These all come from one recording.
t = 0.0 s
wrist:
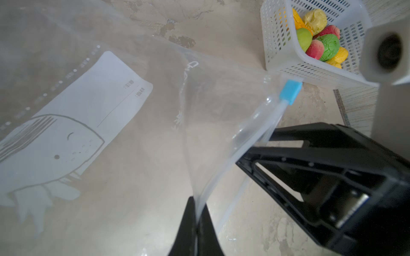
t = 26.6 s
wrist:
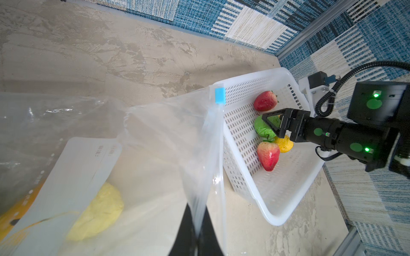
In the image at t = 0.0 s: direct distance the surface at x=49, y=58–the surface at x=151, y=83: 14.9 cm
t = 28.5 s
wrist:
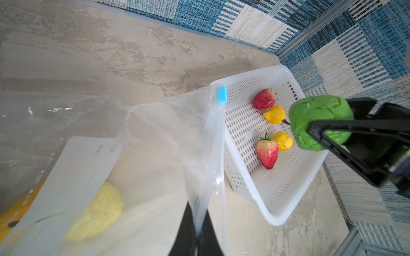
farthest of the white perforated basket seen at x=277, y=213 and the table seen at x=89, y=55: The table
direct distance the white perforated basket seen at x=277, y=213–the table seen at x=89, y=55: 45.2 cm
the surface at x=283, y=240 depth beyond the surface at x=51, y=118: 13.2 cm
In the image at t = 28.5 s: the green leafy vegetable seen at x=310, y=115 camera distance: 17.5 cm
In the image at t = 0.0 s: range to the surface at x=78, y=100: 21.7 cm
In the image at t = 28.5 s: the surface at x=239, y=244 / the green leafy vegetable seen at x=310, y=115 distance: 28.7 cm
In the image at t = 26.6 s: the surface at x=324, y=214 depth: 47.2 cm
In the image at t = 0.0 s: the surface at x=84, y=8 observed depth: 24.9 cm
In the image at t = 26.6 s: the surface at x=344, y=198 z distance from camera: 56.0 cm
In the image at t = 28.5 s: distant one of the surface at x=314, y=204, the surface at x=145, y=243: The surface at x=314, y=204
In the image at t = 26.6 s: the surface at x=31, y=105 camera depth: 22.7 cm
